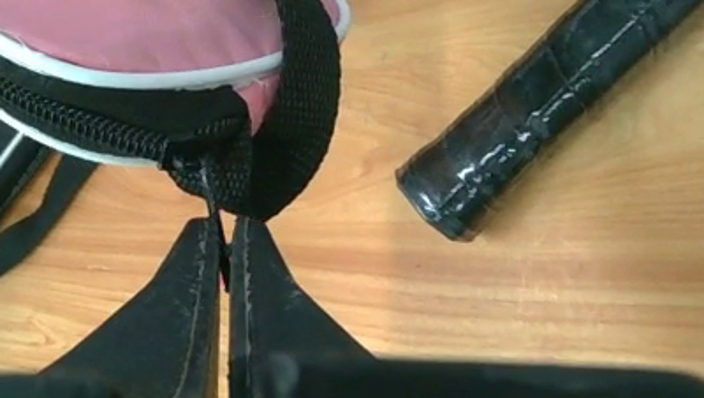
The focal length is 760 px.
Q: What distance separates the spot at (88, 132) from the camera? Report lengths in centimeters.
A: Roughly 13.3 centimeters.
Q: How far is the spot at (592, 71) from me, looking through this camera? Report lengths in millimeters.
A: Roughly 214 millimeters.
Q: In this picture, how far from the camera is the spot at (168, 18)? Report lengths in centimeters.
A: Roughly 14.9 centimeters.
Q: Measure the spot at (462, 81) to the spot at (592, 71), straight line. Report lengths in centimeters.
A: Roughly 5.2 centimeters.
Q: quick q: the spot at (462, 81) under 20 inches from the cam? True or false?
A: True.
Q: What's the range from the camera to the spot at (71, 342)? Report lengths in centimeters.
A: Roughly 35.5 centimeters.
